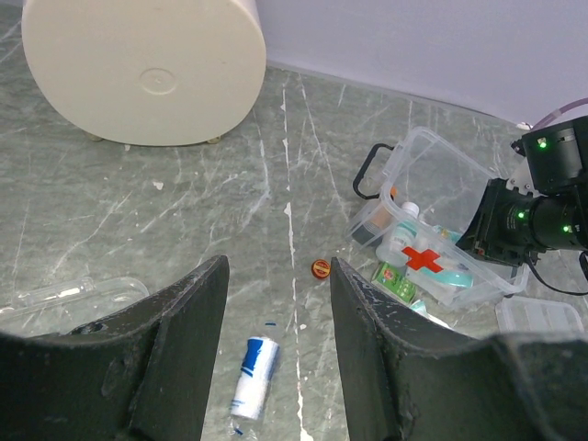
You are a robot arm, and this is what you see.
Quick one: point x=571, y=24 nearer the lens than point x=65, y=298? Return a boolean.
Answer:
False
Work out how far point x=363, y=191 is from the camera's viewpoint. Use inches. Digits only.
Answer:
22.8
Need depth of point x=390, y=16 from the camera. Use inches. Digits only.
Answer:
23.0
